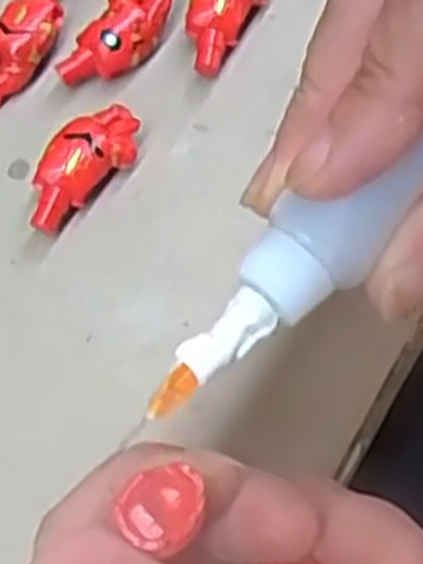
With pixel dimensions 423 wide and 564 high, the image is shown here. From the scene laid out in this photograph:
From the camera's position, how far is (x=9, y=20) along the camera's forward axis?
277mm

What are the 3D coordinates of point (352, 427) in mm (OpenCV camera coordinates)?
(37, 38, 259)

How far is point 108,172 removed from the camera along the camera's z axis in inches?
10.36

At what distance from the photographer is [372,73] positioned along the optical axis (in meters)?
0.167

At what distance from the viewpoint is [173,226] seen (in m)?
0.268

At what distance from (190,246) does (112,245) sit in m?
0.021

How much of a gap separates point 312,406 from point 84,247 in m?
0.075

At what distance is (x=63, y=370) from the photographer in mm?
252

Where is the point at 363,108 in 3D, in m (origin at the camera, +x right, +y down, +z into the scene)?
(0.027, -0.030, 0.168)

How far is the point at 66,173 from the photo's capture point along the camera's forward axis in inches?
10.23

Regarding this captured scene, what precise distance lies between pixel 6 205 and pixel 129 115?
0.139ft

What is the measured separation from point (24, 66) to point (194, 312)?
0.283ft

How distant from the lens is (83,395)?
250mm

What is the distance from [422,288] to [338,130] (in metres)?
0.037

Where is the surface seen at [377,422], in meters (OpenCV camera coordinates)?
(0.044, 0.037, 0.259)

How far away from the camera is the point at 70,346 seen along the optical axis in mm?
255

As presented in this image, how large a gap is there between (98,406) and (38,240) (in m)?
0.050

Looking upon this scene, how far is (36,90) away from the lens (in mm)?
280
